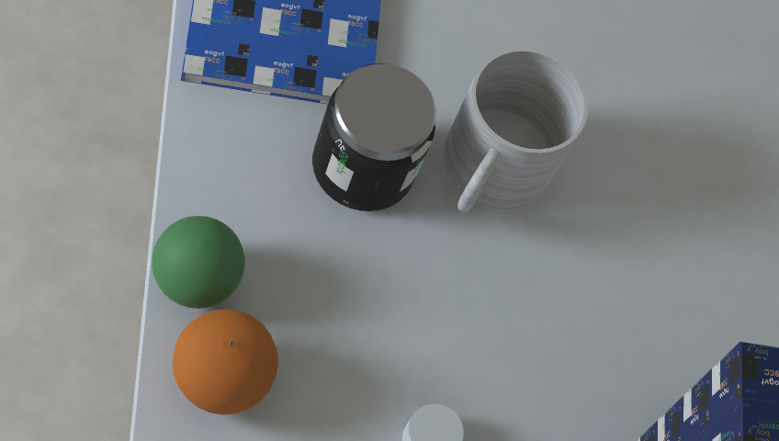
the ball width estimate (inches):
2.6
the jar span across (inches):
3.1
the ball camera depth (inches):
45.5
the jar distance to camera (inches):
46.7
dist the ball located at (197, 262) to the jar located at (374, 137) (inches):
6.1
